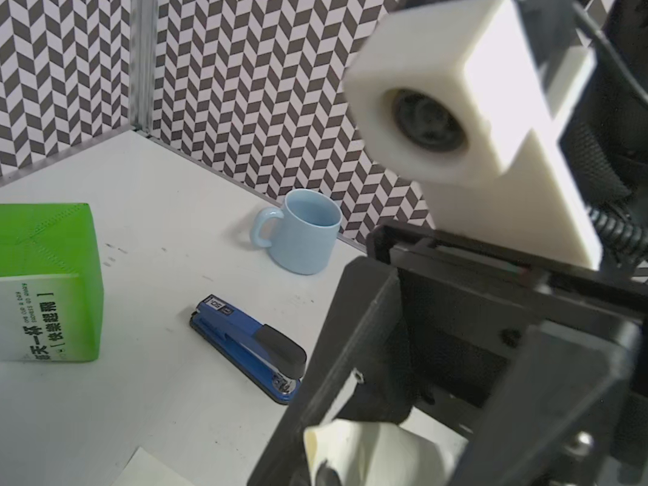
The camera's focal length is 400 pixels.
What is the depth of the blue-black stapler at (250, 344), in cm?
45.5
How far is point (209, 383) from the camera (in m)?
0.46
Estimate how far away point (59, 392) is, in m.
0.40
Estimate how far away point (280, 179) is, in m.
0.78
